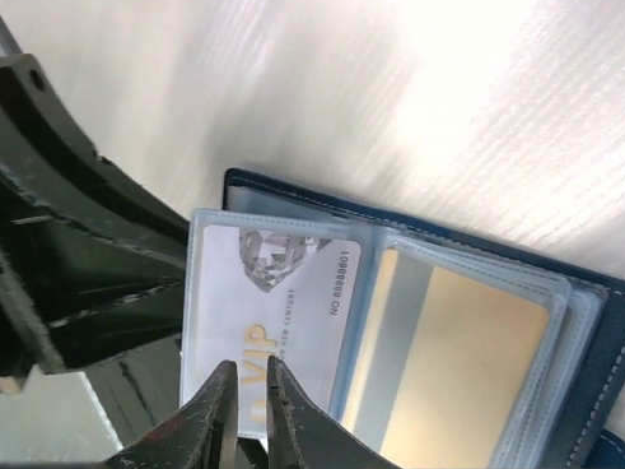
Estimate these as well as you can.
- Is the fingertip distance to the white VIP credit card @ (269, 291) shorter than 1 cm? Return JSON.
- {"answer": false}
